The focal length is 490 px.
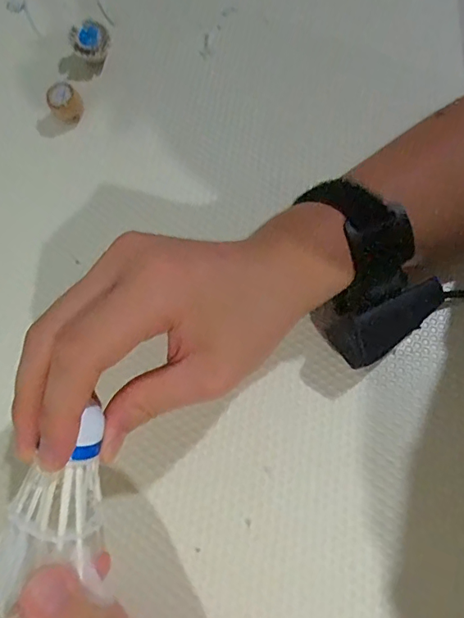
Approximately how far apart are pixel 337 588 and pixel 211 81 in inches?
14.63

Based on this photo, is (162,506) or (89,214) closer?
(162,506)

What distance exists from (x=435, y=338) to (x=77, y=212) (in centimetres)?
26.4

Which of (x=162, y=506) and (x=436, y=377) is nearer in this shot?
(x=162, y=506)

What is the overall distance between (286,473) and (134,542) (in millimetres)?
93

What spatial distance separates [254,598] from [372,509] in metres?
0.081

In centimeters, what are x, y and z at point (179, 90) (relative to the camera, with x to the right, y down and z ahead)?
(-4.3, -18.1, 40.2)

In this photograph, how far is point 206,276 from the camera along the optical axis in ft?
0.678

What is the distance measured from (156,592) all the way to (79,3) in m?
0.474

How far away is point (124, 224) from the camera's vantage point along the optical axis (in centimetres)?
35.1

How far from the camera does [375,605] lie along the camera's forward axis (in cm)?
25.8

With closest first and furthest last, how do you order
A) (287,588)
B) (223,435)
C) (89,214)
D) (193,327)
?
(193,327)
(287,588)
(223,435)
(89,214)

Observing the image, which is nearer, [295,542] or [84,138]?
[295,542]

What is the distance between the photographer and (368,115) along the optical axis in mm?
648

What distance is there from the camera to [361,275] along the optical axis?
0.287 m

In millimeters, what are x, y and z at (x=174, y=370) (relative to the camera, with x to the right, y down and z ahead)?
(-27, 28, 223)

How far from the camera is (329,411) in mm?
300

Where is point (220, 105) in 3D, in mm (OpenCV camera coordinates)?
(-10, -164, 392)

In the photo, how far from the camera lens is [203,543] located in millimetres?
270

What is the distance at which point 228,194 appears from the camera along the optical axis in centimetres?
36.2

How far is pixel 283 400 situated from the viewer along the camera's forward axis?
30.3 cm

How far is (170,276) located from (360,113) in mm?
549

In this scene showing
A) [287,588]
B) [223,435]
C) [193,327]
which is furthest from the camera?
[223,435]
